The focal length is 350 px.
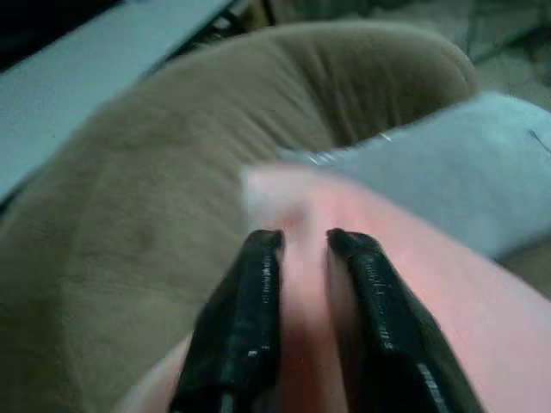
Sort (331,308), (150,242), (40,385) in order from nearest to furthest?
1. (331,308)
2. (40,385)
3. (150,242)

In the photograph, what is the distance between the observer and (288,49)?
1.876 feet

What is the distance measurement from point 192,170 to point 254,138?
0.115m

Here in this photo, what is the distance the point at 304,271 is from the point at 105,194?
1.058ft

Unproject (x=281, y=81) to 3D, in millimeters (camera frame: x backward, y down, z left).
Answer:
(-555, -199, -5)

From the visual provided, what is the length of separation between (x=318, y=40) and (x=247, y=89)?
6.21 inches

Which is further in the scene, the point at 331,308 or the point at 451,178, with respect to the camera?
the point at 451,178

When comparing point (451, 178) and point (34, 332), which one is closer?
point (34, 332)

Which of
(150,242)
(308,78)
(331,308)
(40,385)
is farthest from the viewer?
(308,78)

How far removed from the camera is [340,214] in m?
0.129

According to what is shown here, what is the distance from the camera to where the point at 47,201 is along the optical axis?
1.161ft

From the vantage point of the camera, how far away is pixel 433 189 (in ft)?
1.429

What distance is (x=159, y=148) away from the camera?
418 mm

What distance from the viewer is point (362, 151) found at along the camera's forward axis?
489 millimetres

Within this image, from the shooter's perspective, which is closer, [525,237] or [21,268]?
[21,268]

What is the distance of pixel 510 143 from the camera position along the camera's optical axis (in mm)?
448

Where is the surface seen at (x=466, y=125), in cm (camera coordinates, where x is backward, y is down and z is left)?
(-47.7, -11.2, -25.6)

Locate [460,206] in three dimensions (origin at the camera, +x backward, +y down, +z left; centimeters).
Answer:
(-42.5, -0.1, -22.0)

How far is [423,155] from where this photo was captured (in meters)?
0.460

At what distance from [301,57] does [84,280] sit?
458 millimetres

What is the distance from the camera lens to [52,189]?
14.37 inches

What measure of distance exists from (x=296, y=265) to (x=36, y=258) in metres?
0.306

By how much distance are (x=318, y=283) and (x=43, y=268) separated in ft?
0.991
